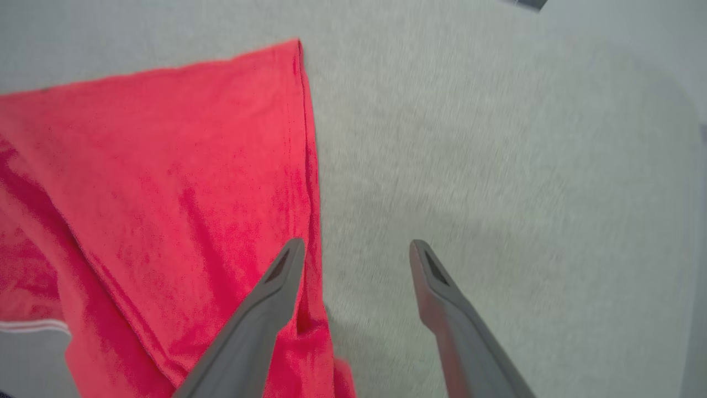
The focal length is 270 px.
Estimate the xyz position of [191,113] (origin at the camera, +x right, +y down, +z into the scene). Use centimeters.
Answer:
(-13.8, -7.2, 23.2)

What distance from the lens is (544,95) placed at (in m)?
0.267

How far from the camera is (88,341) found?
0.186m

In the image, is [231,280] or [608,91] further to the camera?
[608,91]

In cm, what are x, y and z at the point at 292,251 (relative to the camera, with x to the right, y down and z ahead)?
(-2.1, 1.9, 9.8)

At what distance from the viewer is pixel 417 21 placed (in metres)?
0.280

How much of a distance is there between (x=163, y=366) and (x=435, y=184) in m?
0.249

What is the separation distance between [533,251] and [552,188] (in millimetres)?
62

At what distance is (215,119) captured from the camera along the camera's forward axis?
231 millimetres

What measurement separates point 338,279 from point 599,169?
0.855ft

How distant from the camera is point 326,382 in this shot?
195 millimetres

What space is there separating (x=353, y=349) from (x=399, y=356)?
3.5cm

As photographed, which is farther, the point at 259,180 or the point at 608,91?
the point at 608,91

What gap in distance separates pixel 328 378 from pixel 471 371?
166mm

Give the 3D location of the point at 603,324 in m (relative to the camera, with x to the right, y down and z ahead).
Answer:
(0.206, 0.104, 0.214)

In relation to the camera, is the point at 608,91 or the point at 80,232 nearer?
the point at 80,232

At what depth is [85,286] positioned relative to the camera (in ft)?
0.647

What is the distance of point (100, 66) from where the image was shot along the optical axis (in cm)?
24.1

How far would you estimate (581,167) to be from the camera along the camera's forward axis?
248 millimetres

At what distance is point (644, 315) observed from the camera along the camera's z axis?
0.711ft
